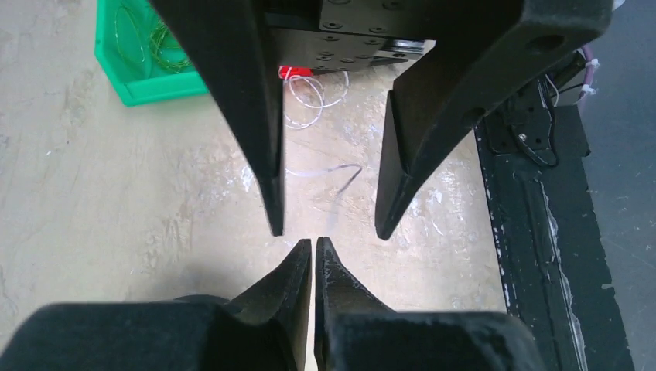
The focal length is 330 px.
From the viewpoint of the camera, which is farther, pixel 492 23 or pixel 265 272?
pixel 265 272

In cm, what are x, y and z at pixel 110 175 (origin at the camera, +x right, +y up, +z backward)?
(-29.0, 1.8, -42.9)

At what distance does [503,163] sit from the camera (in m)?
0.392

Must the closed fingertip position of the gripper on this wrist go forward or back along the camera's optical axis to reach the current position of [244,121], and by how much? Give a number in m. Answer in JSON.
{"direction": "back", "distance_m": 0.043}

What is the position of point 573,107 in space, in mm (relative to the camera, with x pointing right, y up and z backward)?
(290, 98, -397)

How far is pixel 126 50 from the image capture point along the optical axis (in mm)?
417

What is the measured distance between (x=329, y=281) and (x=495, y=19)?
77 mm

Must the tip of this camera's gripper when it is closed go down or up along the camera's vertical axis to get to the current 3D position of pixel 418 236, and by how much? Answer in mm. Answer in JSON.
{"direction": "down", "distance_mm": 30}

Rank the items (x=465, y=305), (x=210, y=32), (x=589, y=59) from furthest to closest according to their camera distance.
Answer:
(x=589, y=59) → (x=465, y=305) → (x=210, y=32)

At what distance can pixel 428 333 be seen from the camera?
0.032 m

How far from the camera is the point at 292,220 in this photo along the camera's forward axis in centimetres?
40.0

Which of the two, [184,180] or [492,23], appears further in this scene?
[184,180]

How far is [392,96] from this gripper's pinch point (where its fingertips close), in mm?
75

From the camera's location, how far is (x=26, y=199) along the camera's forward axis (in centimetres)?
43.0

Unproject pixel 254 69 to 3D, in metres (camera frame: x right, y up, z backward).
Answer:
(-0.020, 0.031, -0.085)

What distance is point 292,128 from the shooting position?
1.394 feet

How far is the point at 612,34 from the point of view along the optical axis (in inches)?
16.31

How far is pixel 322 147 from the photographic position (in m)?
0.417

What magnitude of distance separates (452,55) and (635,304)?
41.1 cm

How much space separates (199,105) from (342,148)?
201 mm

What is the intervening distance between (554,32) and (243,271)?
1.240 feet

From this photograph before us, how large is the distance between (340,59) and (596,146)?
0.391 meters

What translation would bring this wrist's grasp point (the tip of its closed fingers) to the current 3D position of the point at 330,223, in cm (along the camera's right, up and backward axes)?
(0.5, -1.7, -24.7)

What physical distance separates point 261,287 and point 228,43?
6.2cm

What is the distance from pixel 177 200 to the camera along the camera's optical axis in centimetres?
41.5

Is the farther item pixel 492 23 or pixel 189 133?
pixel 189 133

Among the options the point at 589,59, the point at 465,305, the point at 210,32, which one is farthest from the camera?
the point at 589,59
